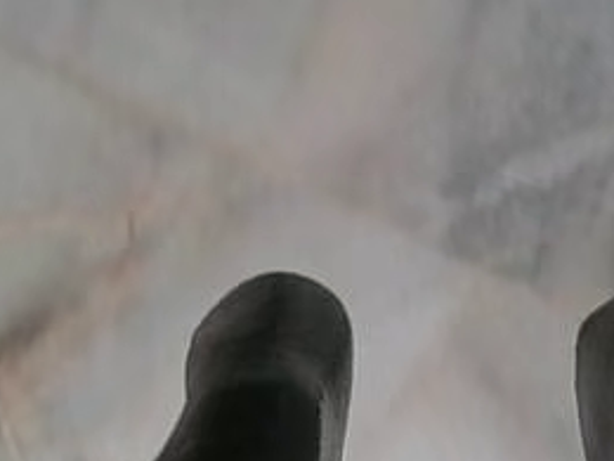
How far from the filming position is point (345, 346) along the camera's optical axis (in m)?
0.095

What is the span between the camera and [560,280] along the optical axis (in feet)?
1.843

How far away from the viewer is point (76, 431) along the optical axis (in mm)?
622

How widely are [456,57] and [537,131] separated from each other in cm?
6.4

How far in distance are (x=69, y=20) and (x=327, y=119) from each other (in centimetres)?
16.8

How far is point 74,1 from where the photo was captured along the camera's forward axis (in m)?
0.594

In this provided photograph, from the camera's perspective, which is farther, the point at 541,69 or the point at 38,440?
the point at 38,440

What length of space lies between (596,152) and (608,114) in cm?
2.3

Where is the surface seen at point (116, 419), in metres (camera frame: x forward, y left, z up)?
(0.617, 0.121, -0.123)

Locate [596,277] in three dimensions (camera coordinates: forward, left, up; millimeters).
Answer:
(559, -175, -29)

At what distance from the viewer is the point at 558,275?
1.843 ft

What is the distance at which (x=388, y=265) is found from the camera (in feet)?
1.901

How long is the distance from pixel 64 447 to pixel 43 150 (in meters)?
0.192

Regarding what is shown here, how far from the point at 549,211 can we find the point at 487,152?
51mm

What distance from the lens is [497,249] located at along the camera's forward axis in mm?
567

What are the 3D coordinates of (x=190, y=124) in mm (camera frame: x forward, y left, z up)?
(594, 69, 64)

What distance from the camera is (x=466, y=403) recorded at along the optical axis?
0.575 m

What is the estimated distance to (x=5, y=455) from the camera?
0.630 meters
